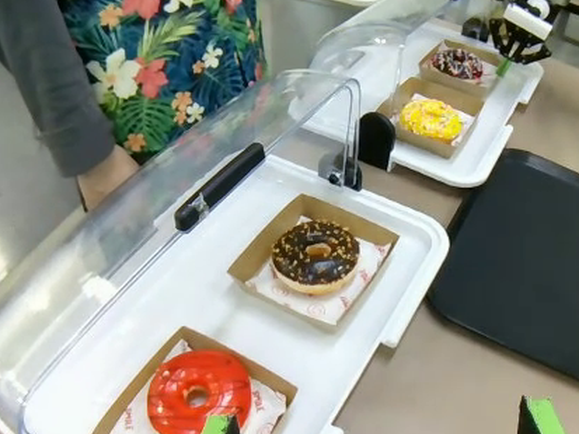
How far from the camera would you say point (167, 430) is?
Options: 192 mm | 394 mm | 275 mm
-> 394 mm
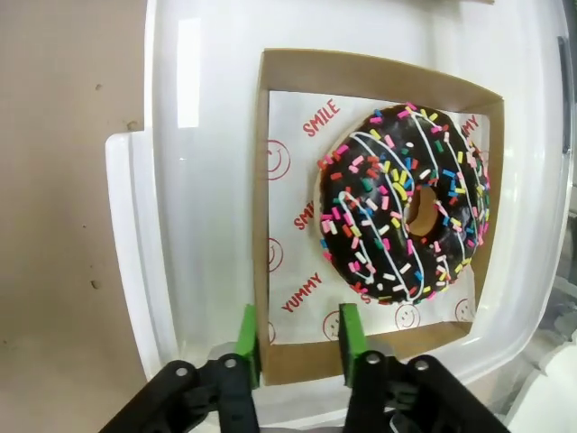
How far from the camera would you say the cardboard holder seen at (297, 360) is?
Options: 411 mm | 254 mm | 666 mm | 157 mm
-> 157 mm
